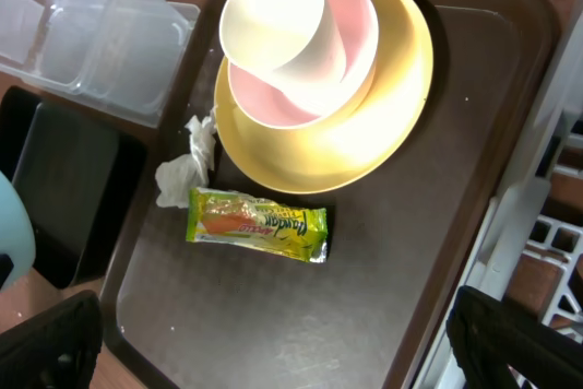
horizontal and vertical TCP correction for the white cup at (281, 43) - Right: 6 mm, then up: 63 mm.
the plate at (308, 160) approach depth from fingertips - 206 mm.
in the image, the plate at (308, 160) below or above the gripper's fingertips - Above.
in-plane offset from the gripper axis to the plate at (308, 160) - Right: 31 mm, then down: 28 mm.
